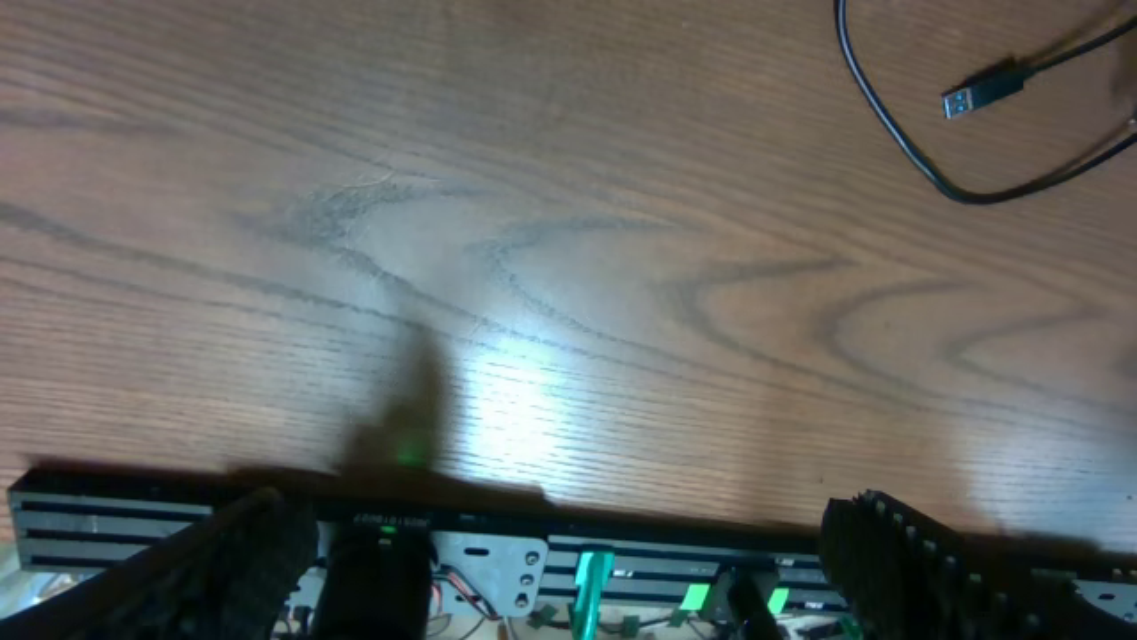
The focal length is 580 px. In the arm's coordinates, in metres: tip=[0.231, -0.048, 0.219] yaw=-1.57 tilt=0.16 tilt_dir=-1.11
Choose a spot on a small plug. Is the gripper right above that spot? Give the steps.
Small plug: at (997, 82)
Spot straight below the gripper: (507, 223)
Error right in the picture ≈ 0.263 m
Error up in the picture ≈ 0.073 m
Picture right, in the arm's axes = (cos(yaw), sin(yaw)) = (cos(-1.57), sin(-1.57)) = (0.001, -1.000)
Picture up, in the arm's axes = (-sin(yaw), cos(yaw)) = (1.000, 0.001)
Move = error right × picture right + error up × picture up = 0.263 × (0.001, -1.000) + 0.073 × (1.000, 0.001) = (0.073, -0.263) m
Goal = tip + move = (0.231, -0.048) + (0.073, -0.263) = (0.304, -0.311) m
Length of the move = √(0.073² + (-0.263)²) = 0.273 m
Lined up (within 0.02 m)? 0.273 ≥ 0.02, so no
